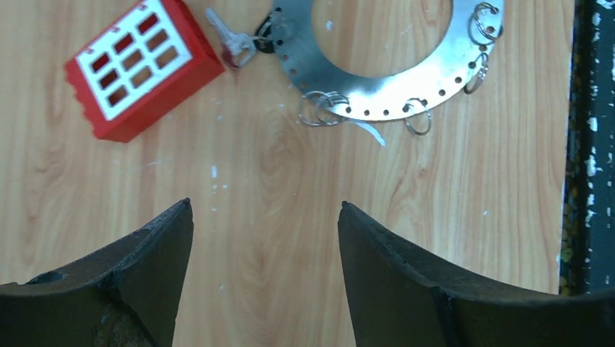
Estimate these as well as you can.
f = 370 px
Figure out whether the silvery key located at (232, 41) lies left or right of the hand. left
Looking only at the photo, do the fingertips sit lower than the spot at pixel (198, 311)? no
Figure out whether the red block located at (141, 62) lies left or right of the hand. left
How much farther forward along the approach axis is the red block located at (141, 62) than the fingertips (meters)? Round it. approx. 0.12 m
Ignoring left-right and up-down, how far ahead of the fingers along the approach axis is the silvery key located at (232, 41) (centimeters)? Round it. approx. 15 cm
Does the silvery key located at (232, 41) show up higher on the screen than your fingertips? yes
